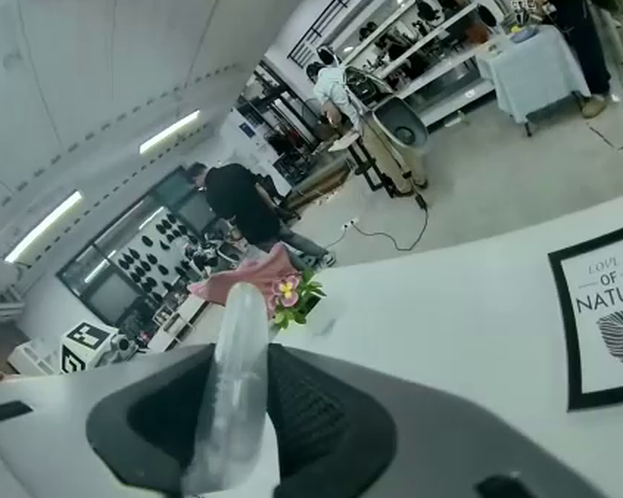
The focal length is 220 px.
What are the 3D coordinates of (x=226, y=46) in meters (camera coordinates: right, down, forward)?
(-1.097, -3.088, 2.435)

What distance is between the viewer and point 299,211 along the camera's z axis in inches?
178.66

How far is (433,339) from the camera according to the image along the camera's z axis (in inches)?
13.06

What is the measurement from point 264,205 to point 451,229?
1.451 m

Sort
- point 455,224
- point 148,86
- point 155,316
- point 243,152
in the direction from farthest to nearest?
point 243,152, point 155,316, point 148,86, point 455,224

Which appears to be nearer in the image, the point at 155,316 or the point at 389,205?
the point at 389,205

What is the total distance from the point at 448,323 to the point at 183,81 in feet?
12.584

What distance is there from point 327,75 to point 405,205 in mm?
1384

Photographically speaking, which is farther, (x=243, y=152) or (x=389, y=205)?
(x=243, y=152)

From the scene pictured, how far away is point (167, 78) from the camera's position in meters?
2.023

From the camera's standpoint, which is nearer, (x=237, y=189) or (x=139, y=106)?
(x=237, y=189)

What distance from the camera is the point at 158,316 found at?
3.454m

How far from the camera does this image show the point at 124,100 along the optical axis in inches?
65.58

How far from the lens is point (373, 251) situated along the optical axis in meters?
2.041

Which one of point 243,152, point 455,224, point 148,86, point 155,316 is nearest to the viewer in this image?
point 455,224

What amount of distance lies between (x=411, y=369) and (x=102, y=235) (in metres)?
4.867

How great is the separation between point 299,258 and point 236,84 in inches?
150.54

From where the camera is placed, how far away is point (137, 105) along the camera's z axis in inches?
76.12

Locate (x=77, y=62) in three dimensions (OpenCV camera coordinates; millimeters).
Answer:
(-1764, -1546, 780)

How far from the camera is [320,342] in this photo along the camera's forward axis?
0.479 meters

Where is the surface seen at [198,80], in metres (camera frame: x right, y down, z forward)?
(-1.647, -2.711, 2.646)

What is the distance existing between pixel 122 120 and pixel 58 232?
227.6 cm

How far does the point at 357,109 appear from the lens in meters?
1.730
